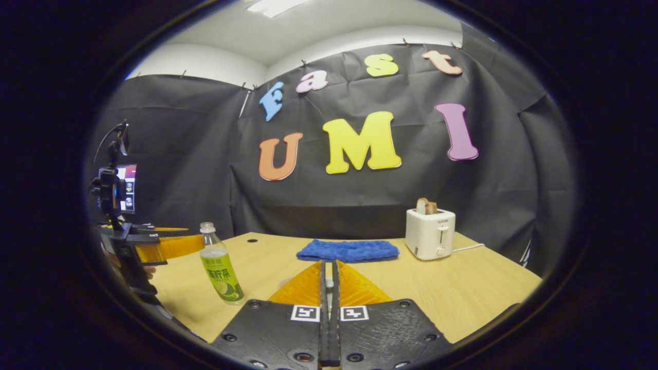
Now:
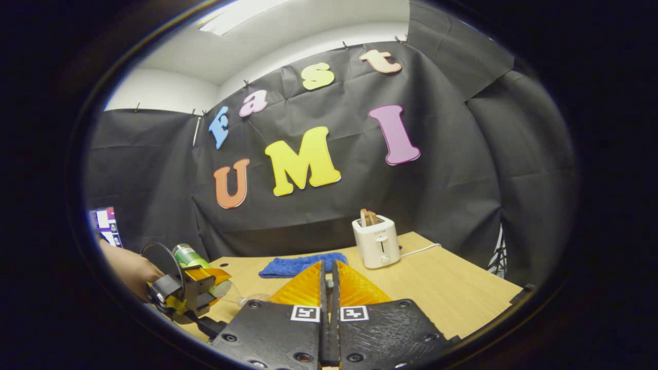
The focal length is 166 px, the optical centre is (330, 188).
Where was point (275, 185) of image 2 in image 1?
[329, 162]
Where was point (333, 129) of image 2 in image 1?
[397, 116]
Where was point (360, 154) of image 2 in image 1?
[422, 144]
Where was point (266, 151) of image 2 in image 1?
[324, 127]
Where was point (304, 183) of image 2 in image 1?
[361, 164]
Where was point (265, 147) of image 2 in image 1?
[323, 123]
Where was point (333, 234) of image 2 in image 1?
[383, 221]
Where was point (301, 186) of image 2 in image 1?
[358, 166]
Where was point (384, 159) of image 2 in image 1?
[446, 153]
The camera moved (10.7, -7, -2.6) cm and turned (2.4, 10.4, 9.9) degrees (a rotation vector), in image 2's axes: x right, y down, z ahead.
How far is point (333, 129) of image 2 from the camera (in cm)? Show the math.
Match in image 1: (397, 116)
Lens distortion: too large to triangulate
Depth by eye ≈ 73.0 cm
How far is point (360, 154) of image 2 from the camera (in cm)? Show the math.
Match in image 1: (422, 144)
Lens distortion: too large to triangulate
Depth by eye ≈ 67.1 cm
